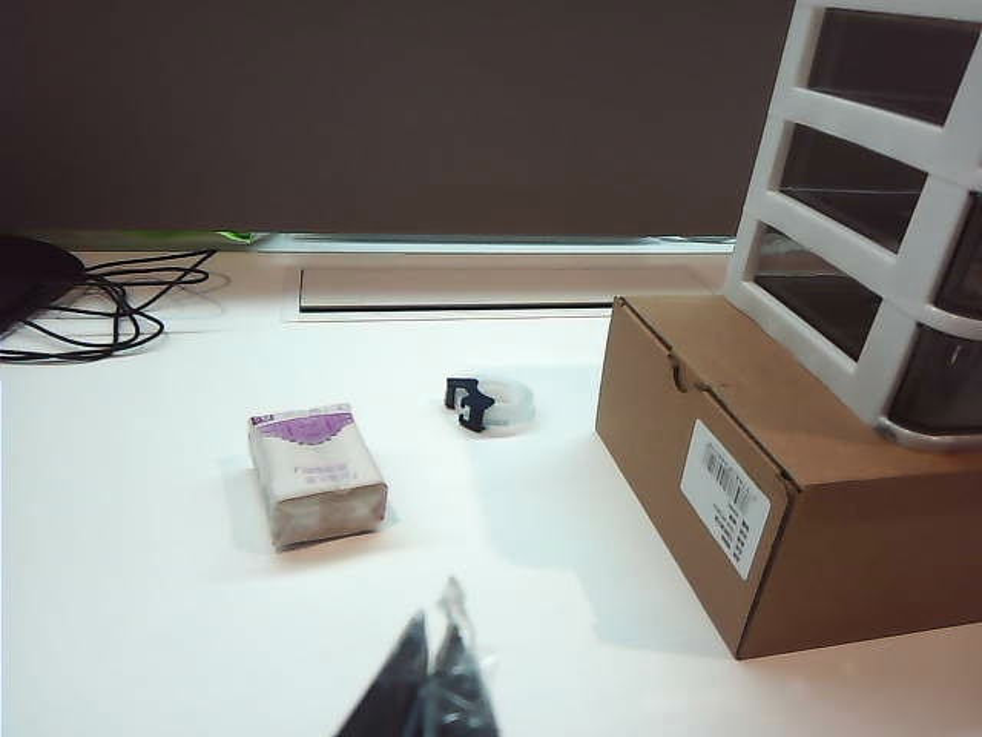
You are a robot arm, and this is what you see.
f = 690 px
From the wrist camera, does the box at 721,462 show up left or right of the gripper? I'd say right.
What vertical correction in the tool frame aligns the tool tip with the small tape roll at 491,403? Go 14.1 centimeters down.
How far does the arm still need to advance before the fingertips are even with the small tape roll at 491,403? Looks like 29.3 centimeters.
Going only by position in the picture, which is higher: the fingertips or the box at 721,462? The box at 721,462 is higher in the picture.
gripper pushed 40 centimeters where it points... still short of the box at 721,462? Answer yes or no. no
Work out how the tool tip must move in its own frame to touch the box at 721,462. It's 9.9 centimeters right, 9.7 centimeters down and 17.4 centimeters forward in the gripper's frame.
